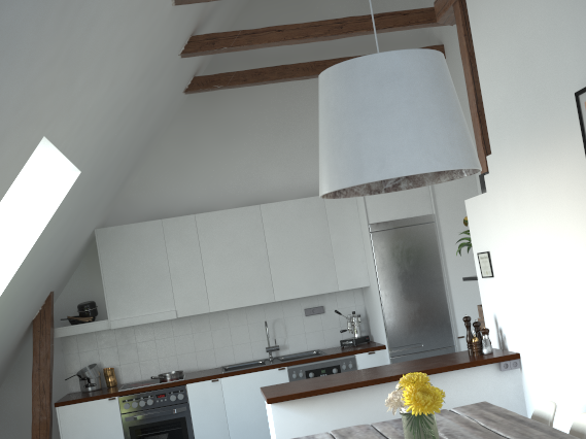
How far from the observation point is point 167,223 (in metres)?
8.35

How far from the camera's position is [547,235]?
513cm

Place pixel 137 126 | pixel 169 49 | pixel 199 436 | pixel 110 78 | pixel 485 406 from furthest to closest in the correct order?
pixel 199 436 > pixel 137 126 > pixel 169 49 > pixel 110 78 > pixel 485 406

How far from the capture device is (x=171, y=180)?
8.85 metres

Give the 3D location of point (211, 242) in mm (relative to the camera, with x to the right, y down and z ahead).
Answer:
(-739, 213, 8379)

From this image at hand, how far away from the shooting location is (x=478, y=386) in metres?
5.90

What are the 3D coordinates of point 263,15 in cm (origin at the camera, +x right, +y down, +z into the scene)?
(-29, -200, 907)

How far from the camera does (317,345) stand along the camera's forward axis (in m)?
8.85

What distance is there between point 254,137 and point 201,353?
2153mm

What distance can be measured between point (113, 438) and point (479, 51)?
452cm

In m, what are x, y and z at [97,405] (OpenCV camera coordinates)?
(-1.68, 1.60, 7.89)

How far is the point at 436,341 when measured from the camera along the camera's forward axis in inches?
322

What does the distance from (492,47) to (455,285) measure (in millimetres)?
3171

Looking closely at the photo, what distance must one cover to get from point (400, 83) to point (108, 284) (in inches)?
206

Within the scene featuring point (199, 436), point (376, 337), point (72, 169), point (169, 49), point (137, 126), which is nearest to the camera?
point (72, 169)

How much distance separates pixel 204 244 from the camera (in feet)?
27.5

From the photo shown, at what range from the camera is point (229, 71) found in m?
8.99

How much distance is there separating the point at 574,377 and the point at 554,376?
305 mm

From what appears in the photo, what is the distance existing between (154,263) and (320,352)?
68.5 inches

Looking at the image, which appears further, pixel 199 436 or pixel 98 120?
pixel 199 436

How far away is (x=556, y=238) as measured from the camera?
500 centimetres

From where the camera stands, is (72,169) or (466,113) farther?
(466,113)

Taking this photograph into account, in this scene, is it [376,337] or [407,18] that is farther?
[376,337]
